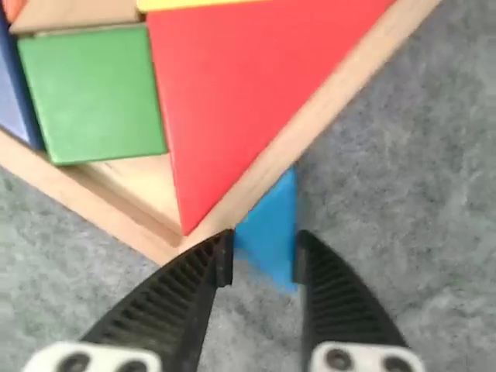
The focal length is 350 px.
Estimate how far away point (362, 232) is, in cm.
12.8
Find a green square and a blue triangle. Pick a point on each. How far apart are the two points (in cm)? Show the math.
Green square: at (91, 80), depth ≈ 10.1 cm
Blue triangle: at (264, 236), depth ≈ 11.9 cm
Gap in the image plane ≈ 6.9 cm
Depth gap = 11.9 − 10.1 = 1.8 cm
Distance = √(gap in the image plane² + depth gap²) = √(6.9² + 1.8²) = 7.1 cm
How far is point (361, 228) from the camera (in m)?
0.127
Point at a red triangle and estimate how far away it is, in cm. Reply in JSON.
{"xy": [238, 66], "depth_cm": 9.9}
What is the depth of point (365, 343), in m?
0.079
